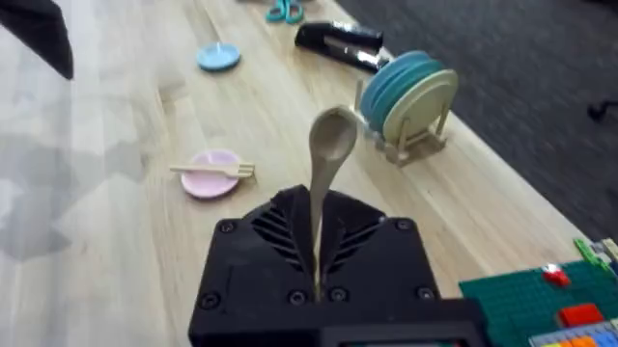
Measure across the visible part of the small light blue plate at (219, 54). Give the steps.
True span ≈ 7.9 cm
Edge pixels: (197, 56), (239, 56)
Apparent span = 239 - 197 = 42 px
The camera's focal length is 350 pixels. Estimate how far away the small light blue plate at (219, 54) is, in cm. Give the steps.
Distance from the camera = focal length * true span / apparent span = 350 * 7.9 / 42 = 65.8 cm
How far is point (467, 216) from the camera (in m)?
0.420
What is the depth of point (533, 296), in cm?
35.3
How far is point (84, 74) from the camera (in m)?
0.633
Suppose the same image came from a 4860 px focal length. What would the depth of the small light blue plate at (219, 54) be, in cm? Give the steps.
Distance from the camera = focal length * true span / apparent span = 4860 * 7.9 / 42 = 914.1 cm
